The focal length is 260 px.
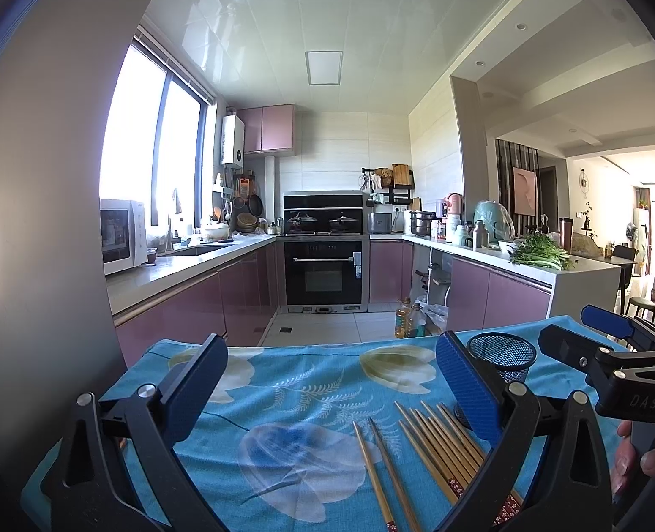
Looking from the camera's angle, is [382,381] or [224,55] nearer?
[382,381]

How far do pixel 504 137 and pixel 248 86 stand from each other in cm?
346.3

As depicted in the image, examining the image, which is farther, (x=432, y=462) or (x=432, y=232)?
(x=432, y=232)

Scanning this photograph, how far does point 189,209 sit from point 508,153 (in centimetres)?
419.8

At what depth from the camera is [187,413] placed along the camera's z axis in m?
0.071

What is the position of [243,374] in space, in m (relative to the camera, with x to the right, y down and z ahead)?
(-0.129, 0.166, 0.360)

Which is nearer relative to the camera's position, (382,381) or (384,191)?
(382,381)

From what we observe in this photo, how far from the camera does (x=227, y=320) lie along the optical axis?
1.213m

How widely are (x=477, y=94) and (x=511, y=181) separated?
6.435 ft

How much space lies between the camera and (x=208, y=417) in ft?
0.847

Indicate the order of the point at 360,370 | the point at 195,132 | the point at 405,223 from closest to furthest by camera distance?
the point at 360,370 < the point at 195,132 < the point at 405,223

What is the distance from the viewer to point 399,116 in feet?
9.149

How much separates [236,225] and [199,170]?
0.767 m

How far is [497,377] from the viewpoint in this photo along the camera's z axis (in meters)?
0.072

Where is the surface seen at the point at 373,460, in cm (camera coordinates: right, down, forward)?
(4.6, 19.8, 20.8)

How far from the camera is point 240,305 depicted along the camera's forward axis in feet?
4.772

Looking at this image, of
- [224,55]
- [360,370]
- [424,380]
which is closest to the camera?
[424,380]

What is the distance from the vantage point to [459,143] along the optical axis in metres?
1.705

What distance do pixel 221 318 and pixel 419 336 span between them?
1398 mm

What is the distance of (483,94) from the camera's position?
6.387ft

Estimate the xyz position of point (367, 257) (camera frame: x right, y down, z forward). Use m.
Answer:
(0.391, -0.078, 2.508)

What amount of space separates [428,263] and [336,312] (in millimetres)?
1090

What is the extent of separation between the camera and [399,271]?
2549 mm
